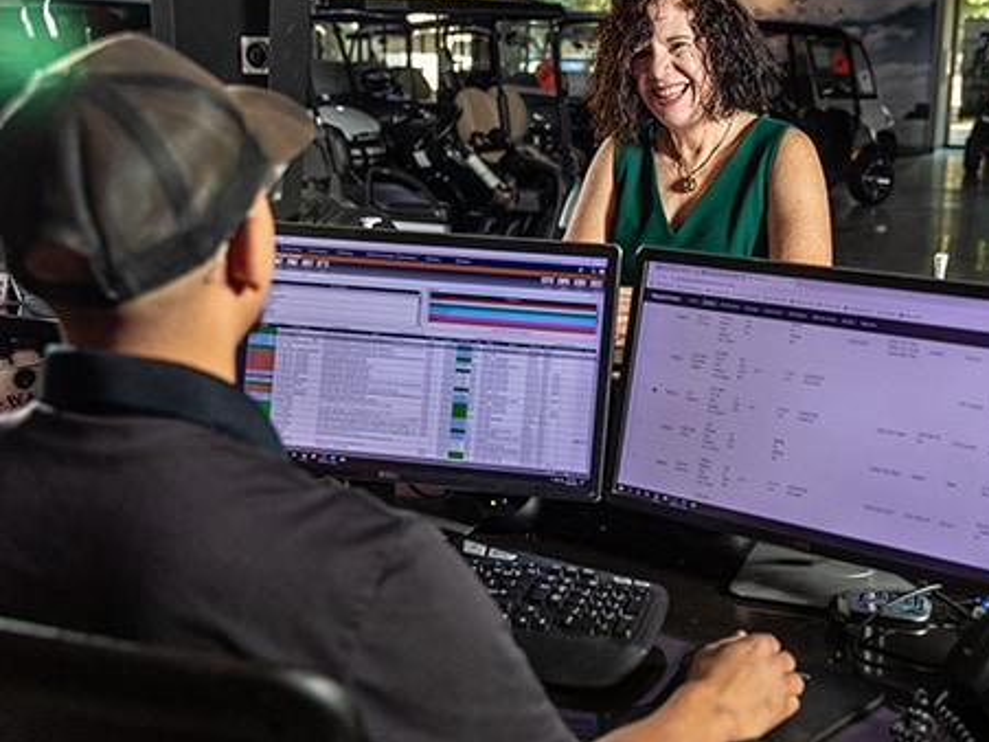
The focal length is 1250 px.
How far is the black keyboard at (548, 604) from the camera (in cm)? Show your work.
Edge pixels: (455, 544), (668, 596)
Actual size ≈ 25.1 cm
Size in pixels = √((668 − 455)² + (596 − 544)²) = 219 px
Distance from the camera = focal length × actual size / size in pixels = 1250 × 25.1 / 219 = 143.3 cm
